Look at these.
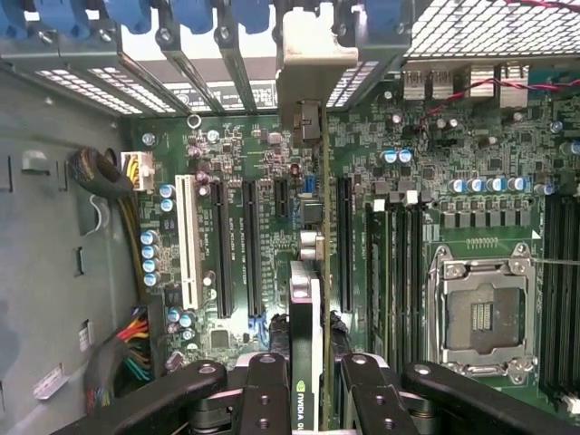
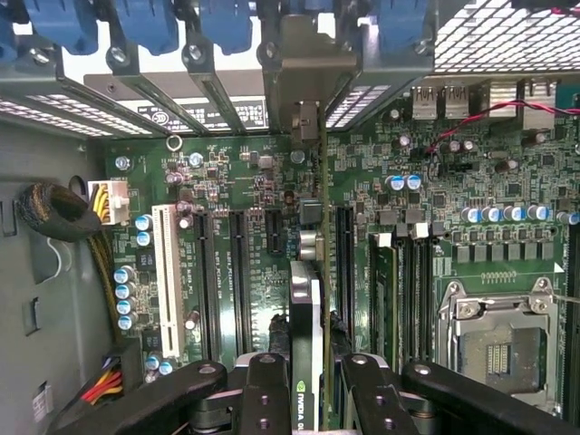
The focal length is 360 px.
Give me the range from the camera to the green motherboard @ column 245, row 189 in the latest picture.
about 0.207m
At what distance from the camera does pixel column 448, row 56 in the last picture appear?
about 0.147m
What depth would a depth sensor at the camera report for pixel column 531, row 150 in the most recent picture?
about 0.211m
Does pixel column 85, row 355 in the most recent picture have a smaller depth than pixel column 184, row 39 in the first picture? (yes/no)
no
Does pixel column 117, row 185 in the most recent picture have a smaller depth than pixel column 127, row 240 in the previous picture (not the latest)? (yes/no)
yes
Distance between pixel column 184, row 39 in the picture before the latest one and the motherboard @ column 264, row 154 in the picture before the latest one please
about 0.114m
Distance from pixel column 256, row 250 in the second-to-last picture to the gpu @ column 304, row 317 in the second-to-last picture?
about 0.108m
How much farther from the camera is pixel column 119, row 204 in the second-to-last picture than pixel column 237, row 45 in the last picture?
0.129m
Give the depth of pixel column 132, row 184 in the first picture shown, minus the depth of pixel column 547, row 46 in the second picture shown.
0.059m
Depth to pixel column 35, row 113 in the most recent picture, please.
about 0.130m
